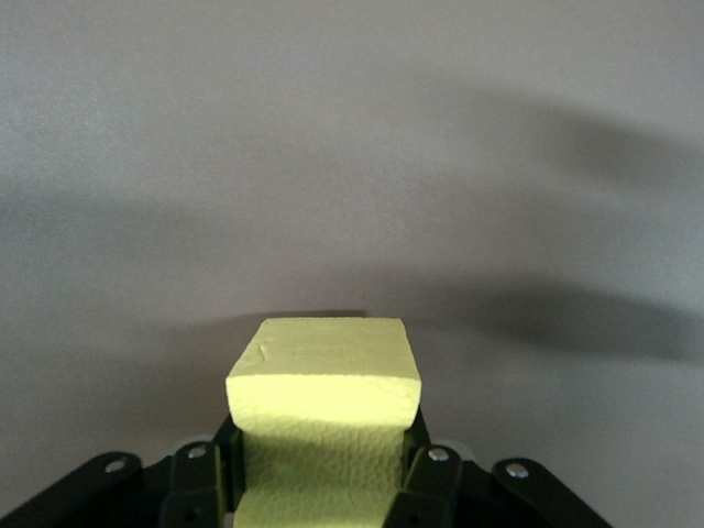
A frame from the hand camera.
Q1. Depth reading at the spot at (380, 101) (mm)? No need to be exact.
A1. About 197 mm.

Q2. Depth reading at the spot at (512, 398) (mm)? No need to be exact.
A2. About 229 mm.

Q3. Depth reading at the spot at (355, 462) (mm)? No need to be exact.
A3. About 128 mm.

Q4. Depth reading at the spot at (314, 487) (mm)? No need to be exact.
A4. About 129 mm.

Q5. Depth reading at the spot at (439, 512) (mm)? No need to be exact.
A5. About 86 mm.

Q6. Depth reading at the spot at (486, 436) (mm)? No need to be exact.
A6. About 229 mm.

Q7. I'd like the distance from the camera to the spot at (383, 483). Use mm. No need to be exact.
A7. The depth is 129 mm.

